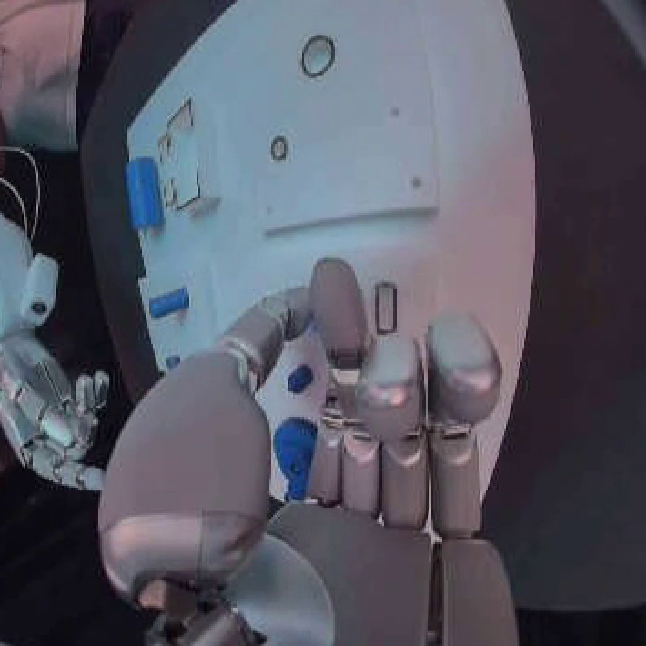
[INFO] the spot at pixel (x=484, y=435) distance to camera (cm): 12.4
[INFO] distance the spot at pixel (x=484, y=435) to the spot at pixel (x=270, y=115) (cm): 20.2
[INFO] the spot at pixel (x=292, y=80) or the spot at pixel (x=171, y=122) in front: spot at pixel (x=292, y=80)
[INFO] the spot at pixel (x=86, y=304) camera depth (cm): 41.2
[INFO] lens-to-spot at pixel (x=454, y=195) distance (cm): 10.7
